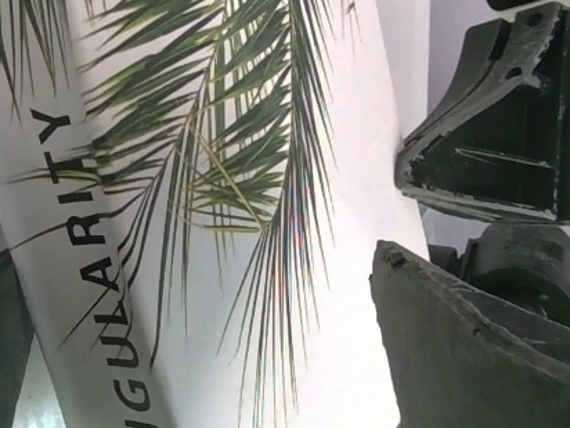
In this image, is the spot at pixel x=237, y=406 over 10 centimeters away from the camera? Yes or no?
yes

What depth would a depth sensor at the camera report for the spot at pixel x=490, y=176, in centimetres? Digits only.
27.3

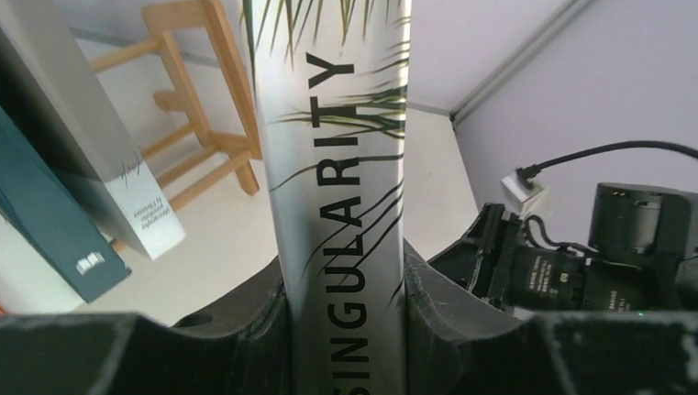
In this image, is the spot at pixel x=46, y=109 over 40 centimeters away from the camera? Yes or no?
no

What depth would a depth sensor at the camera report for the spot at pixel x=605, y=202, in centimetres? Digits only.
29.1

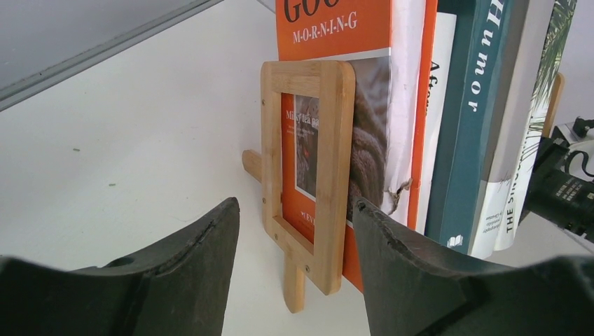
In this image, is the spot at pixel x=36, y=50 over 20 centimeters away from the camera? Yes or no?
yes

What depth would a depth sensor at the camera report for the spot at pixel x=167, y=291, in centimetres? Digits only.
6.6

